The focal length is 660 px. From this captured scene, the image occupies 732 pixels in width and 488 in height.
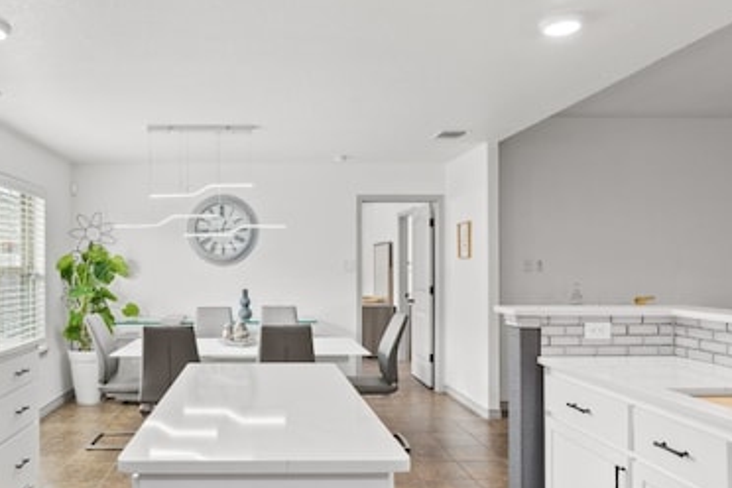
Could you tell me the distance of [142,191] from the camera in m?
6.35

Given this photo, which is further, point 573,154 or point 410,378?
point 410,378

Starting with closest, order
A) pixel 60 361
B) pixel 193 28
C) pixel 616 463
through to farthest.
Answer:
pixel 616 463
pixel 193 28
pixel 60 361

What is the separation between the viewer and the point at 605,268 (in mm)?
6084

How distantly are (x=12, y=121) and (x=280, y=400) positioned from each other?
3.56m

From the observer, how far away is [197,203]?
253 inches

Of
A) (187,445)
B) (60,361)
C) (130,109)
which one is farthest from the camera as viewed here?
(60,361)

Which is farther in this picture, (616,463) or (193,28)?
(193,28)

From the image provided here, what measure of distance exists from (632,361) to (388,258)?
720 centimetres

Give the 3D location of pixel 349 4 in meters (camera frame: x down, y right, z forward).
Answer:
(-0.96, -0.08, 2.70)

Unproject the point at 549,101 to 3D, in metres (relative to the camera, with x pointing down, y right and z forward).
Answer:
(-0.89, 1.13, 4.43)

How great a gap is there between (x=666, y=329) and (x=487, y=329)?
260cm

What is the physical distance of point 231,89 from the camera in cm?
388

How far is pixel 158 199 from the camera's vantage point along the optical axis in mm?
6421

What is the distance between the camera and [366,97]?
4.17m

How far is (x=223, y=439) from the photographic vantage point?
1.54 meters

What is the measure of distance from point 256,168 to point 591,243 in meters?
3.15

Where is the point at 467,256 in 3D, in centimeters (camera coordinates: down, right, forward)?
(12, 89, 616)

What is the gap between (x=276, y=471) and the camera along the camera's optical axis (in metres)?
1.39

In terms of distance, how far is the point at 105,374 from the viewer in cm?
432

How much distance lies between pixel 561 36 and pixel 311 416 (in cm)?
221

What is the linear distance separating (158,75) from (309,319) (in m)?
3.47
